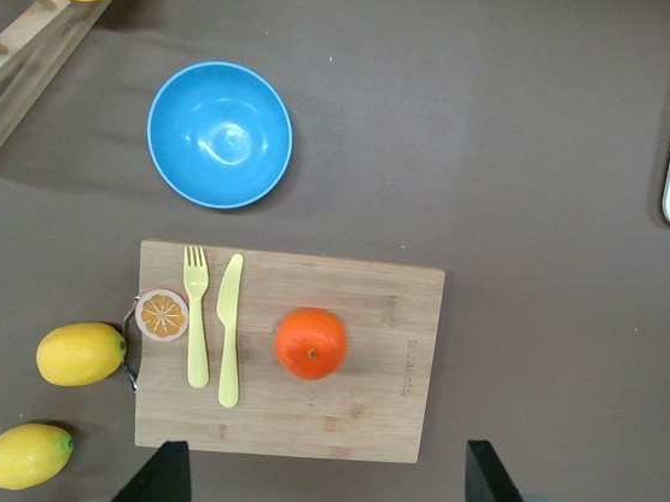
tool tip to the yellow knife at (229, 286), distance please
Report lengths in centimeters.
36.9 cm away.
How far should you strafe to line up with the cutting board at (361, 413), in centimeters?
1.3 cm to the right, more or less.
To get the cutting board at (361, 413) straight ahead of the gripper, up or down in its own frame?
Shift down.
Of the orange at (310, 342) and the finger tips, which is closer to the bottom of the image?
The finger tips are nearer the bottom of the image than the orange at (310, 342).
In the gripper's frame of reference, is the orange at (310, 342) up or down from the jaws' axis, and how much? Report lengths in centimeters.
It's 3.2 cm down in the gripper's frame.
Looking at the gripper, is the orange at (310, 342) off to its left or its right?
Left, judging by the image.
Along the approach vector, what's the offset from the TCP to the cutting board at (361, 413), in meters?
0.373 m ahead.
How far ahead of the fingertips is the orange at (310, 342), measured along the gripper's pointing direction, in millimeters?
Something like 304 mm.
